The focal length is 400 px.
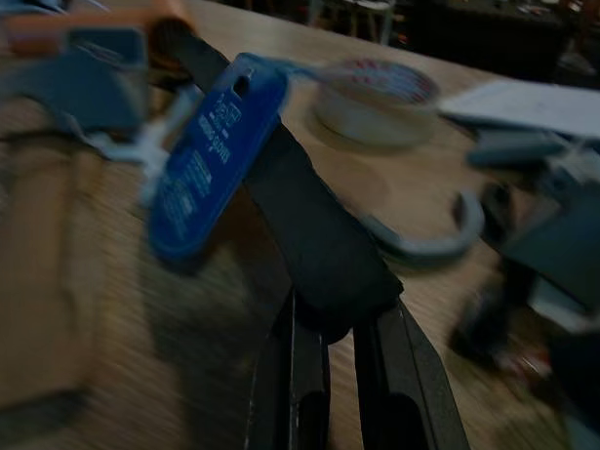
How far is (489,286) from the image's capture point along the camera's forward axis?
0.500ft

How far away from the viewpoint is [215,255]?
0.514 feet

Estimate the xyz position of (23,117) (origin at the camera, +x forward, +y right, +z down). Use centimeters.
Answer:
(21.5, -15.0, -5.8)

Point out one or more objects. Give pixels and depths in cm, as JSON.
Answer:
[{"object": "black strap", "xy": [304, 225], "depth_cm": 9.2}]

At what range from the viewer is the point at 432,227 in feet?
0.60

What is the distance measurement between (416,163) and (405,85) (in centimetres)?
6.1

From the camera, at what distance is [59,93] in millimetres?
187

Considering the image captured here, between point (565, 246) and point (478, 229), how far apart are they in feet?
0.13

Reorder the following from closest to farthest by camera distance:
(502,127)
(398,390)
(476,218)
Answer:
1. (398,390)
2. (476,218)
3. (502,127)

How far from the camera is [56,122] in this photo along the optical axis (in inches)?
7.50

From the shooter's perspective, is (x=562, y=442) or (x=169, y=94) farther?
(x=169, y=94)

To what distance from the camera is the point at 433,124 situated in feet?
0.87

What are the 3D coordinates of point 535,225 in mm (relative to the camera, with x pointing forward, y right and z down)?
(145, 87, 0)

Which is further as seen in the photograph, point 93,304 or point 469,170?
point 469,170

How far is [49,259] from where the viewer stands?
0.14 metres

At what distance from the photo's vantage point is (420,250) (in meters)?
0.16

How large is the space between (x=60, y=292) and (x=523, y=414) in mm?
147

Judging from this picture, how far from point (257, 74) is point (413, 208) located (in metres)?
0.11
